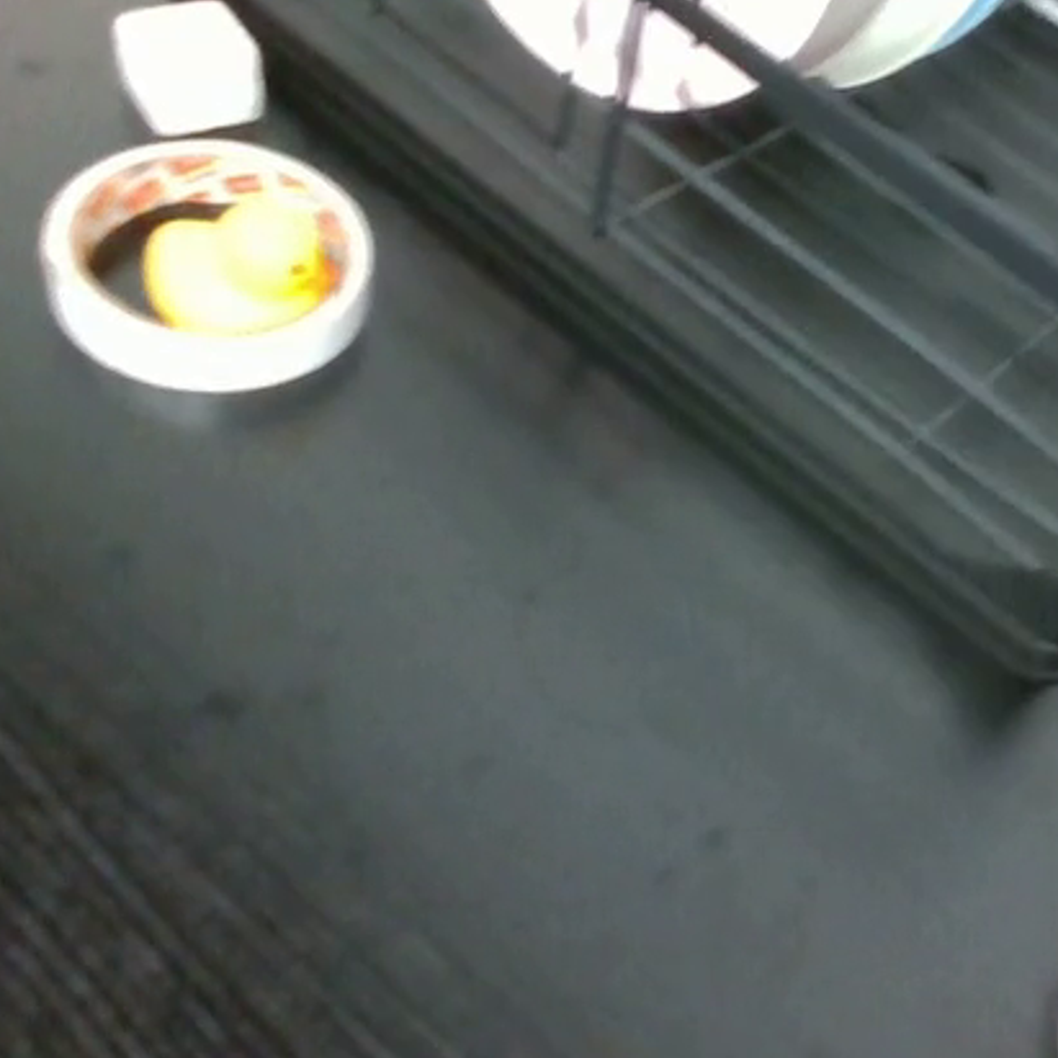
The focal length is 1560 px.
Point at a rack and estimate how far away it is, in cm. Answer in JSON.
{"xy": [989, 302], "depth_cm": 56.5}
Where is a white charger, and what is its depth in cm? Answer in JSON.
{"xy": [189, 63], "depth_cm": 52.0}
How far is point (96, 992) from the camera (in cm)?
35.2
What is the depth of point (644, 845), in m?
0.408
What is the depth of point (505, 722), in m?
0.420
